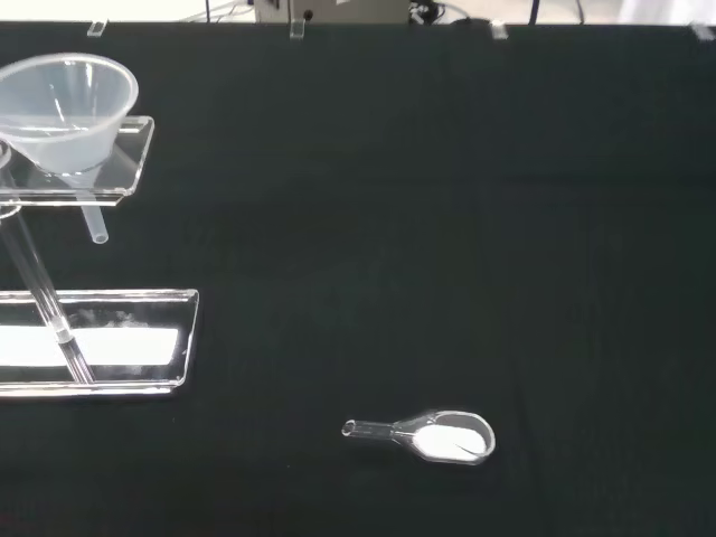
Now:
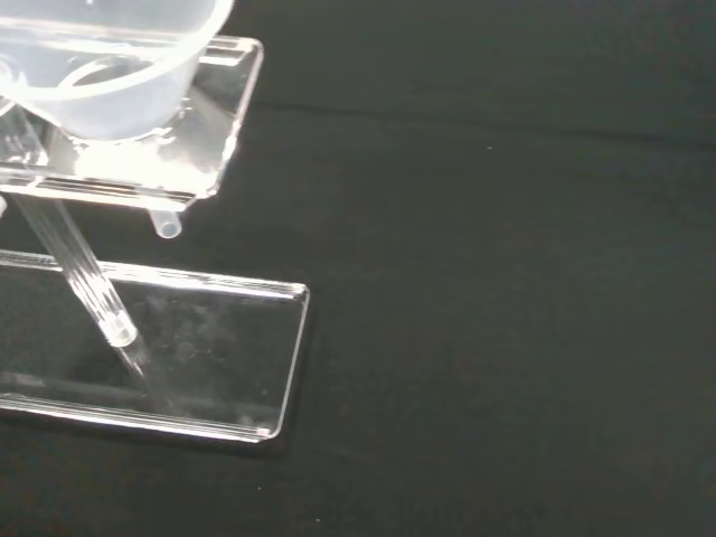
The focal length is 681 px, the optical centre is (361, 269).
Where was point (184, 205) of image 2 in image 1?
[114, 203]
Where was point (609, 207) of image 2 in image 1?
[403, 223]
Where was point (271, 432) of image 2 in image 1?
[179, 380]
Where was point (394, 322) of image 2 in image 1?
[260, 307]
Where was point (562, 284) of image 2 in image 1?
[373, 273]
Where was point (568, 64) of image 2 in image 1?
[374, 135]
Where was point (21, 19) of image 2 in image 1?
[12, 112]
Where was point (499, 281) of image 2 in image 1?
[331, 275]
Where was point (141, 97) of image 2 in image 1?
[88, 145]
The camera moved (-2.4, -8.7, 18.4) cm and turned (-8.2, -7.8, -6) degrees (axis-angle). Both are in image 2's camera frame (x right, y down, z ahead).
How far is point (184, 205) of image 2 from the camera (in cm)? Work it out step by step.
In image 1: (114, 203)
Lens distortion: small
Without the rotation = (114, 203) rotated by (8.2, 7.8, 6) degrees = (223, 86)
Shift in y = 86 - 205 = -119 px
Pixels from centre = 86 - 269 = -183 px
Depth = (focal length * move down - pixels from centre * move ahead) / shift = (681 * (-8.7) - (-183) * 18.4) / (-119) = (-5924.7 - (-3367.2)) / (-119) = -2557.5 / (-119) = 21.5 cm
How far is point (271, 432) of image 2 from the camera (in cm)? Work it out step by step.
In image 1: (179, 380)
Lens distortion: small
Without the rotation = (179, 380) rotated by (8.2, 7.8, 6) degrees = (272, 266)
Shift in y = 266 - 432 = -166 px
Pixels from centre = 266 - 269 = -3 px
Depth = (focal length * move down - pixels from centre * move ahead) / shift = (681 * (-8.7) - (-3) * 18.4) / (-166) = (-5924.7 - (-55.2)) / (-166) = -5869.5 / (-166) = 35.4 cm
